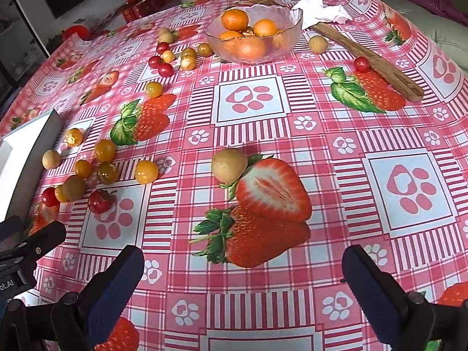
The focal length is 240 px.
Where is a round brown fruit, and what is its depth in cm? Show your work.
Location: (229, 163)
Opposite edges: (211, 165), (246, 165)
Apparent size = 246 - 211 = 35 px
Real size: about 2.6 cm
Distance = focal length * real size / apparent size = 240 * 2.6 / 35 = 17.8 cm
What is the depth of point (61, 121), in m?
0.297
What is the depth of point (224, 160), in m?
0.172
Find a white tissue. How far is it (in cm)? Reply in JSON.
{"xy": [315, 10], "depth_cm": 28.5}
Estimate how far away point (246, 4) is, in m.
0.428
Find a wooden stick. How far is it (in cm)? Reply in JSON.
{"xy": [400, 81], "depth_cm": 20.0}
